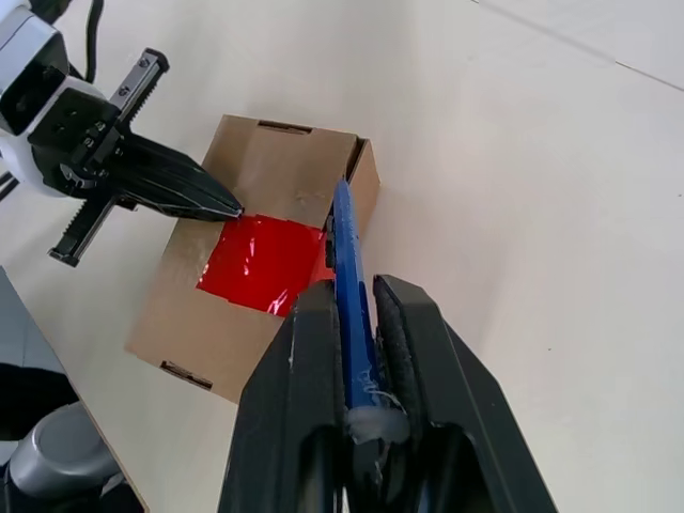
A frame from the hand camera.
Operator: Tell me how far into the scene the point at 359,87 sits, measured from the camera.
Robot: about 29.4 cm
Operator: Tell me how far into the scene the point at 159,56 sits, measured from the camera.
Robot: about 22.0 cm
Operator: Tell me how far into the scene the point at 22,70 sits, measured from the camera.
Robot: about 15.7 cm
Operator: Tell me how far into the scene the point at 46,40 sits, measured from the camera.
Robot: about 15.9 cm
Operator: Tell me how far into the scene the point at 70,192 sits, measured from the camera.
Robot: about 20.6 cm
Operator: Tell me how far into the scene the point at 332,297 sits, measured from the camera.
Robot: about 8.5 cm
